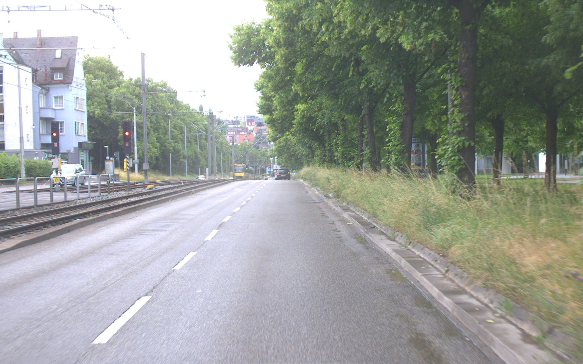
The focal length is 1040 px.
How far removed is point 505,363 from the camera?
769cm

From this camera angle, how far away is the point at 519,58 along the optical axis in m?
31.3

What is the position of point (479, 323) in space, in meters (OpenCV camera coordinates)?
(1.65, 1.26, 9.03)

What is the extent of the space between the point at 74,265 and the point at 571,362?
31.9 ft

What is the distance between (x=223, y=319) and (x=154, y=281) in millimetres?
3556

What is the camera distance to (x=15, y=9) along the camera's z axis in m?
39.9

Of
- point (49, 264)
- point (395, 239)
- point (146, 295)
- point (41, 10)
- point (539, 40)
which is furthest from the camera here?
point (41, 10)

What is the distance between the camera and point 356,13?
21.8 metres

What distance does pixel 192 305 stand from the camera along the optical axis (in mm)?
10819

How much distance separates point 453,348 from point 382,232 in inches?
507

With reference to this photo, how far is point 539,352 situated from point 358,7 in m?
15.2

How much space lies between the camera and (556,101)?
39.3m

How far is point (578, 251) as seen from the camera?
291 inches

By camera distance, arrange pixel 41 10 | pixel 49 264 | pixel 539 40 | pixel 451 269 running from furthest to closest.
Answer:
1. pixel 41 10
2. pixel 539 40
3. pixel 49 264
4. pixel 451 269

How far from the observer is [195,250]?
18281 mm

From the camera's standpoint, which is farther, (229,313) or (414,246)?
(414,246)

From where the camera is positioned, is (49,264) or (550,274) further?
(49,264)

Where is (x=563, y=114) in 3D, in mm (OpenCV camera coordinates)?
(10338, -2389, 39312)

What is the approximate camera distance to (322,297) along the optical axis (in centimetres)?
1137

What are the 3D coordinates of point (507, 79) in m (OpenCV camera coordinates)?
(6.89, -3.12, 32.93)

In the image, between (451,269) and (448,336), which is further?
(451,269)

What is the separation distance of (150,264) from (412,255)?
3.89 meters

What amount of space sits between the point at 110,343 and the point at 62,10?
109 feet
